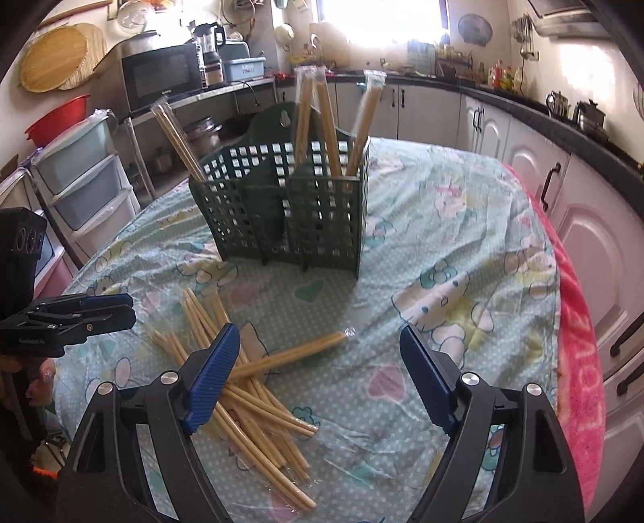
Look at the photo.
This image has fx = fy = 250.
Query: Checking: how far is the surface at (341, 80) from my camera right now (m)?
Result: 1.279
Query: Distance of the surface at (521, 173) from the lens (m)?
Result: 0.515
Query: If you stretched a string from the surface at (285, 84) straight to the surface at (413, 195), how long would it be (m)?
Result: 1.603
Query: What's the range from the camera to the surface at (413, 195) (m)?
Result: 0.359
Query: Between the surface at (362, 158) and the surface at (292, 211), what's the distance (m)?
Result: 0.083
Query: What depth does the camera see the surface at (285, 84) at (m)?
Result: 1.390
